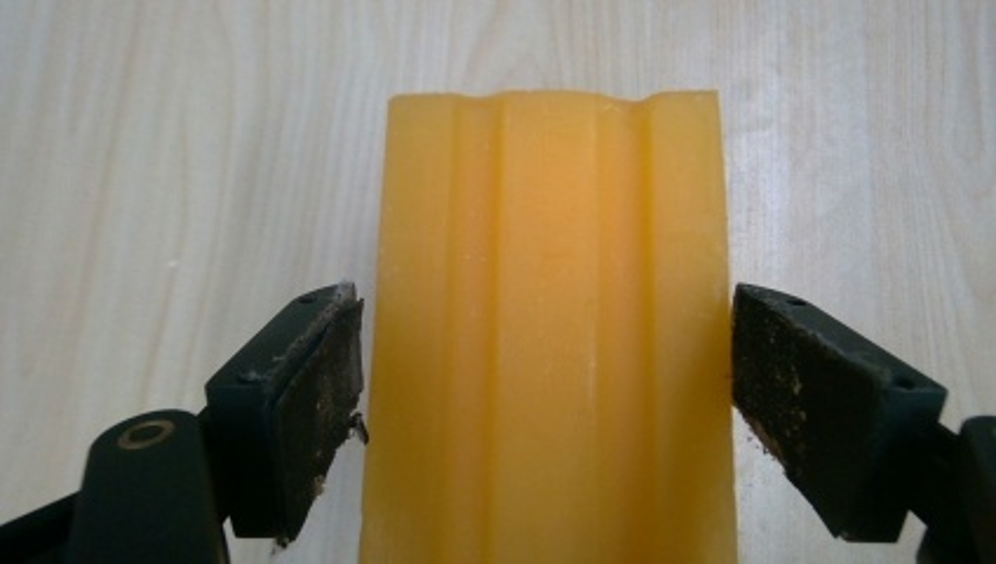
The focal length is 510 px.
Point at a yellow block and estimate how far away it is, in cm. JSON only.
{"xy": [553, 330], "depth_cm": 10.2}
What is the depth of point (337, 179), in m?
0.204
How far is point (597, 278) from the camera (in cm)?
10.4
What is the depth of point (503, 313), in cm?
10.3
